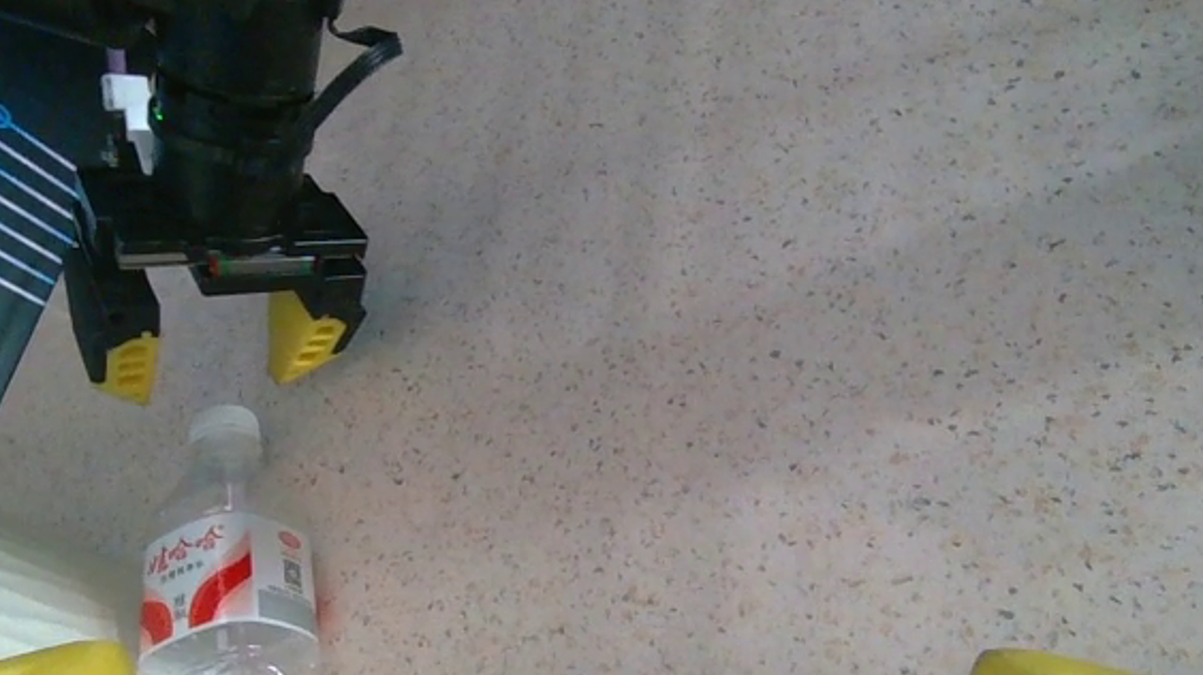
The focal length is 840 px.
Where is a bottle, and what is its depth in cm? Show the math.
Pixel: (227, 611)
Edges: (141, 656), (316, 651)
Size in the image = √((316 − 141)² + (656 − 651)²) = 175 px
Actual size ≈ 6.6 cm
Depth = focal length × actual size ÷ size in the image = 840 × 6.6 ÷ 175 = 31.7 cm
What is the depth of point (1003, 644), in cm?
24.0
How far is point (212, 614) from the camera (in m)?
0.31
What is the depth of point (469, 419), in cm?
37.5
